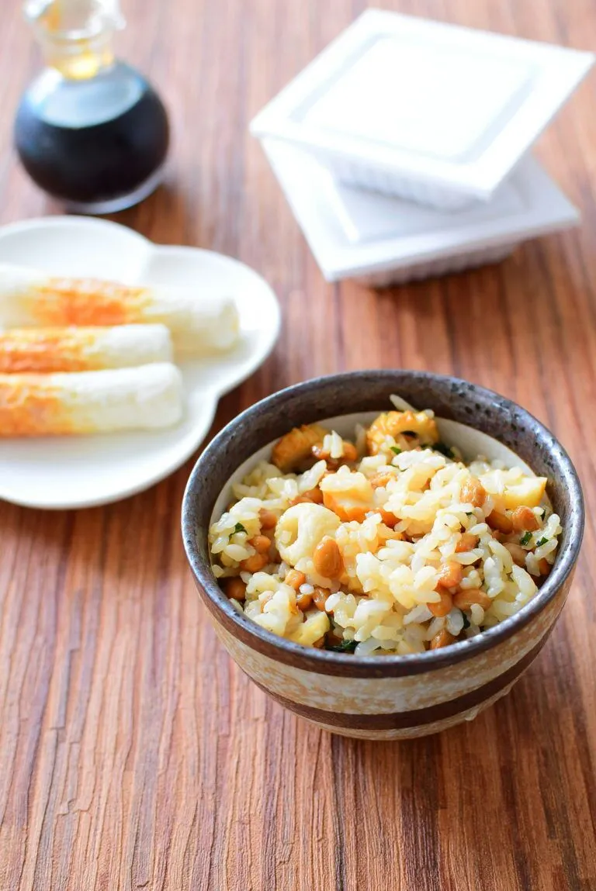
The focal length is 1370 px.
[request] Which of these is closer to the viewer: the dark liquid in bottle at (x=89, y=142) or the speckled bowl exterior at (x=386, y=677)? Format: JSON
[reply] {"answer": "speckled bowl exterior"}
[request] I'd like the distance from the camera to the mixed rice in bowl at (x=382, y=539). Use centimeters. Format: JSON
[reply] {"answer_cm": 40.5}
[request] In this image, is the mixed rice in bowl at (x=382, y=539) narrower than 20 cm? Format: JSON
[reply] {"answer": true}
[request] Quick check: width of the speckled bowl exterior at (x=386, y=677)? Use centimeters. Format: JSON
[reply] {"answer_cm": 10.8}
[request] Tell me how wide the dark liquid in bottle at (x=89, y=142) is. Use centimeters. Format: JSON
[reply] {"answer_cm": 6.8}
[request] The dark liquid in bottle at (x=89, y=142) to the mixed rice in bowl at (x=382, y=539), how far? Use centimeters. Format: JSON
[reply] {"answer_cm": 28.8}
